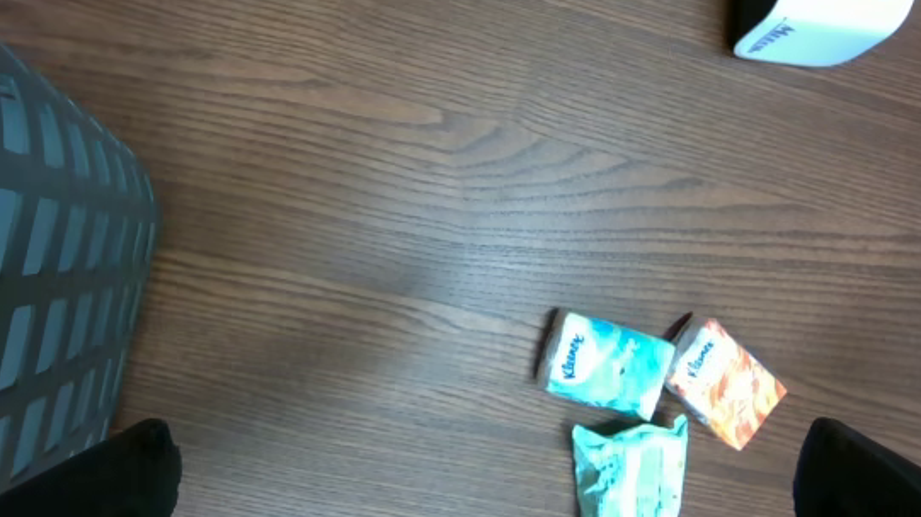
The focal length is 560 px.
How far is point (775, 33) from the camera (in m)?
0.35
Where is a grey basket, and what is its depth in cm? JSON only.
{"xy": [31, 208], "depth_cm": 16.3}
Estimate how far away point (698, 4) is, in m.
0.38
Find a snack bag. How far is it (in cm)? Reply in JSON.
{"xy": [629, 463], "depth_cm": 34.8}
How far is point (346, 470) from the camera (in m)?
0.35
